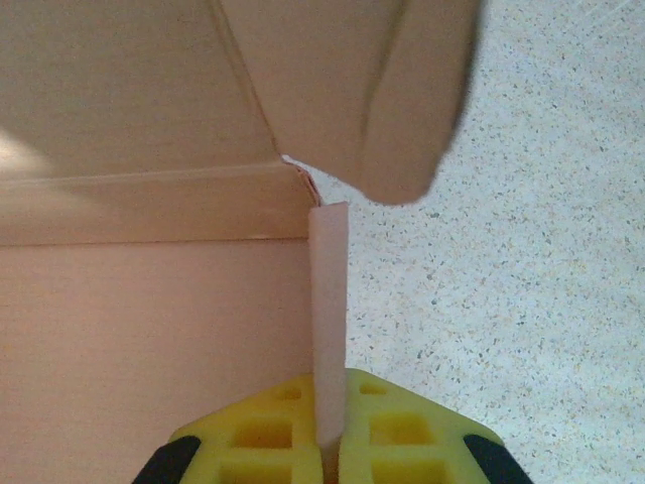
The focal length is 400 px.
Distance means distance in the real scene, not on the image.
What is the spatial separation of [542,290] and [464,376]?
0.309ft

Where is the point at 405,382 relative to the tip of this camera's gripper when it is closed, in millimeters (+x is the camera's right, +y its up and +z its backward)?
(52, -54, -163)

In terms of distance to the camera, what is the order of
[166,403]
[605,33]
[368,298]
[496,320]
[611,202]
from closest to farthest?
[166,403]
[368,298]
[496,320]
[611,202]
[605,33]

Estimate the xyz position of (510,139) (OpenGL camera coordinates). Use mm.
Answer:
(148, 84, -310)

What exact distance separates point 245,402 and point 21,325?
0.138 m

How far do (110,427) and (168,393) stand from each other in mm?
26

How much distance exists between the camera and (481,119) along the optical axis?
30.5cm

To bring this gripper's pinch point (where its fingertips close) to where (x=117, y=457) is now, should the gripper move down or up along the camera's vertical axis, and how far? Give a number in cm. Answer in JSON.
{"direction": "down", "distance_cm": 4.5}

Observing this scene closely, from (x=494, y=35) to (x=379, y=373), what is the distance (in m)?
0.284

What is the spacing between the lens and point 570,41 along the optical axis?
347 mm

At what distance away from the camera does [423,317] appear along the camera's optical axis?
26.6cm

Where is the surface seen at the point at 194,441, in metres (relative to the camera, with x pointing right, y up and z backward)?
(-0.020, -0.031, -0.062)

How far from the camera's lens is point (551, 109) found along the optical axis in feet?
1.077

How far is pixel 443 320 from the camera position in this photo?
0.886 ft

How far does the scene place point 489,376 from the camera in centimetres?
27.4

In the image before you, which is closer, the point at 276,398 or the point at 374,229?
the point at 276,398

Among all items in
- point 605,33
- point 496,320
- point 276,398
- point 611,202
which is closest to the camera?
point 276,398

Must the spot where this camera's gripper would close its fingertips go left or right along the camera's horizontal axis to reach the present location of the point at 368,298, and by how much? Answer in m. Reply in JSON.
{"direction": "right", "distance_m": 0.027}

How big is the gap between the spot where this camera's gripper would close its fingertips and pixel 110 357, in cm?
10.6

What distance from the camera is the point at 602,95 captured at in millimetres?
348

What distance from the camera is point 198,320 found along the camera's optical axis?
15.4 cm

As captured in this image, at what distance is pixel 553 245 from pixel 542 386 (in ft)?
0.353

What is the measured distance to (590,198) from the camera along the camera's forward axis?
326mm

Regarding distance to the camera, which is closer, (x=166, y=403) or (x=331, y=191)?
(x=166, y=403)

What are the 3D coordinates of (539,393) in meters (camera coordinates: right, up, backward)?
(0.157, -0.107, -0.284)

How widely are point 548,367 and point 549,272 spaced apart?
0.071m

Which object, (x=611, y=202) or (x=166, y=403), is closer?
(x=166, y=403)
